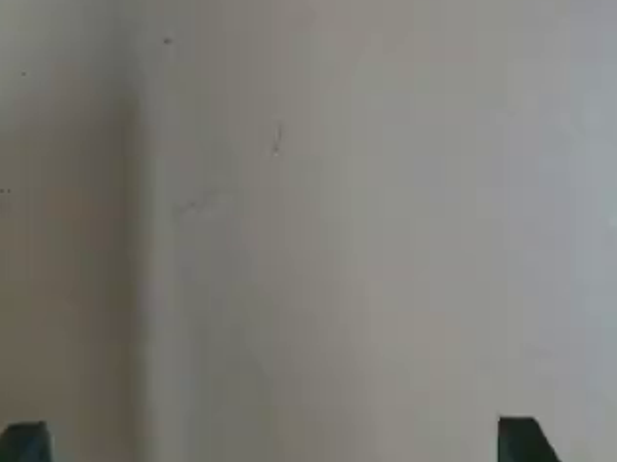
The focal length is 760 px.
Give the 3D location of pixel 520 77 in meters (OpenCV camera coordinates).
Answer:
(0.143, -0.104, 0.500)

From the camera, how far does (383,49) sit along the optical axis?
49.6 centimetres

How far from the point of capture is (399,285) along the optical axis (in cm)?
54.0

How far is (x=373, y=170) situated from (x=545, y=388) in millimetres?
206

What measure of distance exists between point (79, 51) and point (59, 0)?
0.035 meters

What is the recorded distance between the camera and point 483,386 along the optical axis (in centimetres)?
55.9

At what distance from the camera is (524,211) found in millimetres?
524

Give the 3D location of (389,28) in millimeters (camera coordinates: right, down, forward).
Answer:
(54, -135, 492)

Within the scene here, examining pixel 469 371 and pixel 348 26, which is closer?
pixel 348 26

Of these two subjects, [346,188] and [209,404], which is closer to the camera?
[346,188]

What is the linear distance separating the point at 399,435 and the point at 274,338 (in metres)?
0.119

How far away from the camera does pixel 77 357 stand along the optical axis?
558 mm

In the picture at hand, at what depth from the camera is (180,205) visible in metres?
0.526

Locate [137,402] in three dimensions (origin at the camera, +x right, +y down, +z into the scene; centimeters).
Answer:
(-12.4, 12.4, 56.7)

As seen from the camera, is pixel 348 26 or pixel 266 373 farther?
pixel 266 373

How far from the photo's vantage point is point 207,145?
51.5 cm

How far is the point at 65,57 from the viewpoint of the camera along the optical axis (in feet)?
1.639

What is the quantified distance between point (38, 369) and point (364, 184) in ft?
0.891

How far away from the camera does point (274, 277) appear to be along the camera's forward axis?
54.0 cm

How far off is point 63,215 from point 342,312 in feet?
0.679

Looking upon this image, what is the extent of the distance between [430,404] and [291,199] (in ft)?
0.601
